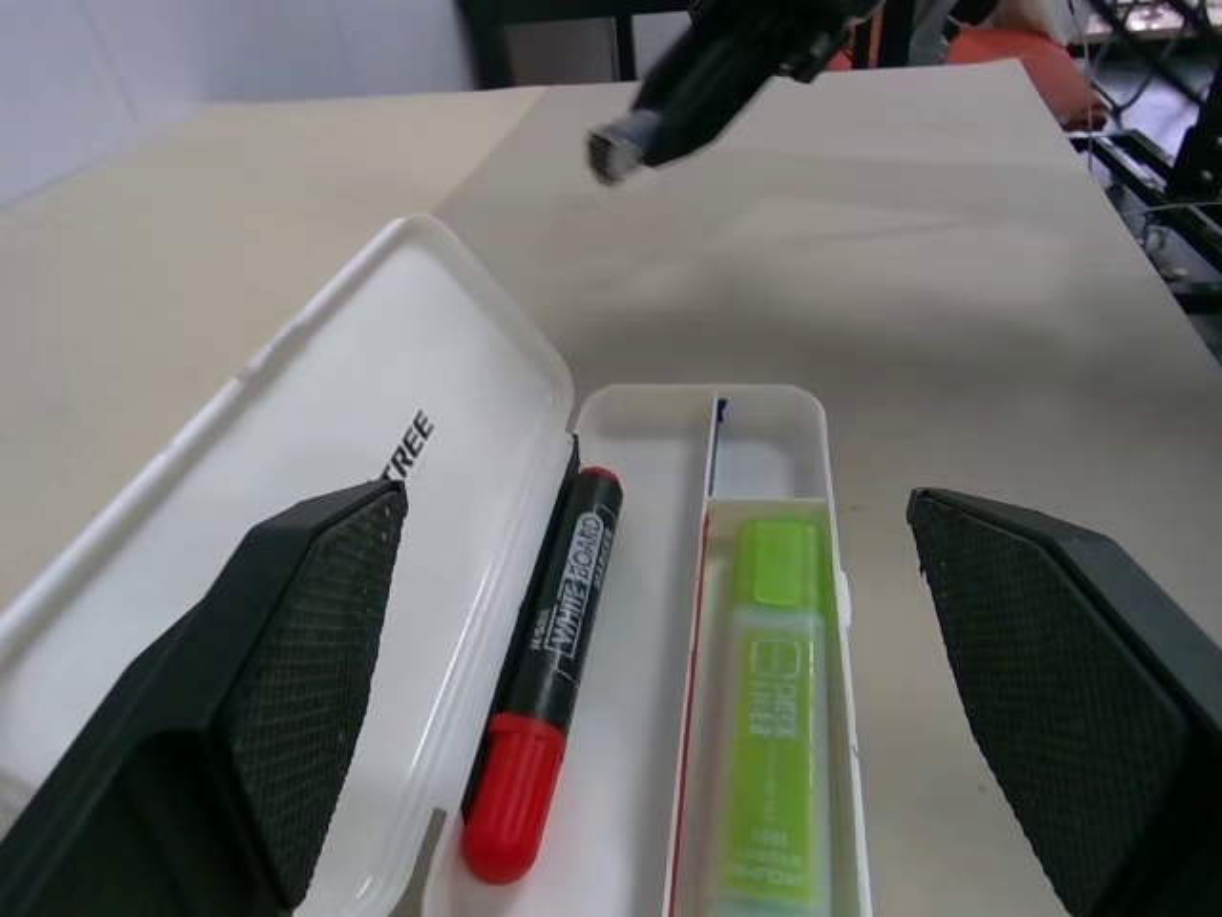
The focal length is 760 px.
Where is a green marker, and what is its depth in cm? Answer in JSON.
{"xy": [770, 864], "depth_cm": 15.2}
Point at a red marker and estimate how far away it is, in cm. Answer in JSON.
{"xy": [527, 734], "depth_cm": 17.6}
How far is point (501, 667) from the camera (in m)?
0.19
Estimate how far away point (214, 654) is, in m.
0.06
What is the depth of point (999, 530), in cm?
8.2
